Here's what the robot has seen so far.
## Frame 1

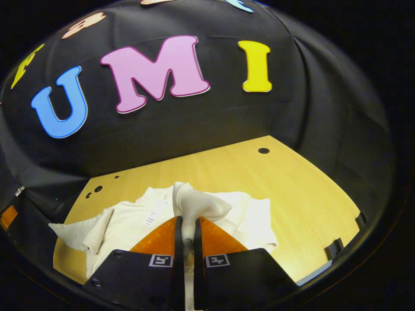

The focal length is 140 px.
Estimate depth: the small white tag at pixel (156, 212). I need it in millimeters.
388
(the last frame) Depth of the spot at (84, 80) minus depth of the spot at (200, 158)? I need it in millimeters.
-392
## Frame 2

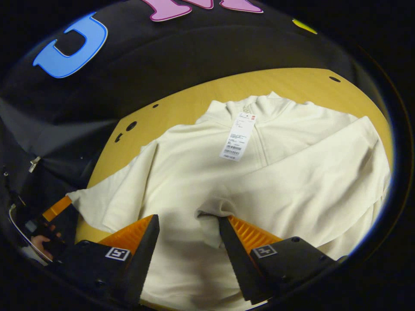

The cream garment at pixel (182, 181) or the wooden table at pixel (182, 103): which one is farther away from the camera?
wooden table
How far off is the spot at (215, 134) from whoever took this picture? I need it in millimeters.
271
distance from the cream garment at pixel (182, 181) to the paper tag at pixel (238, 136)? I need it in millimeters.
136
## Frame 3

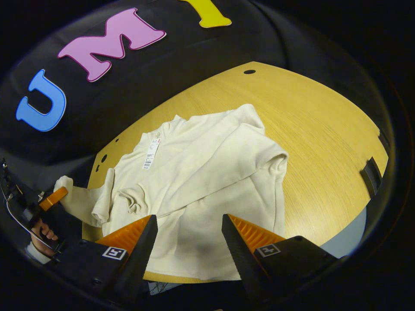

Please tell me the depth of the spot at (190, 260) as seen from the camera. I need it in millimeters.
176
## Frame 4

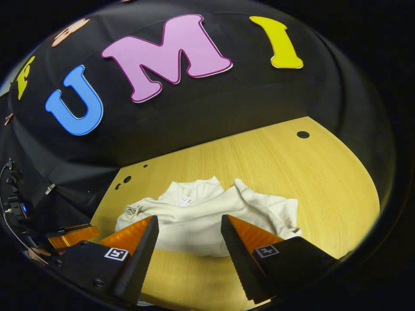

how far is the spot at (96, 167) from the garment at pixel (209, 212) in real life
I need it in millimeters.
702
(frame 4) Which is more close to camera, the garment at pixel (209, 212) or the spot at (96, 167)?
garment at pixel (209, 212)
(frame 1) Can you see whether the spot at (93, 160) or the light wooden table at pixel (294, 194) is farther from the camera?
spot at (93, 160)
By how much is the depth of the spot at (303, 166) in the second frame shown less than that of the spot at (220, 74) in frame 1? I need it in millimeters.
300
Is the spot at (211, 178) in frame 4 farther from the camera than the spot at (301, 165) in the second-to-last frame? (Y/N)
Y
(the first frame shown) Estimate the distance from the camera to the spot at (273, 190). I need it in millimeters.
416
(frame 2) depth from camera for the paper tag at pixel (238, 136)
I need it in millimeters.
252
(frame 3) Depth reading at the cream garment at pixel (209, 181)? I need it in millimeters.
242
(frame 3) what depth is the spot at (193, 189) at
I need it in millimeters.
242
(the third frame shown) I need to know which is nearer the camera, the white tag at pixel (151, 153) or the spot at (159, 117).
white tag at pixel (151, 153)
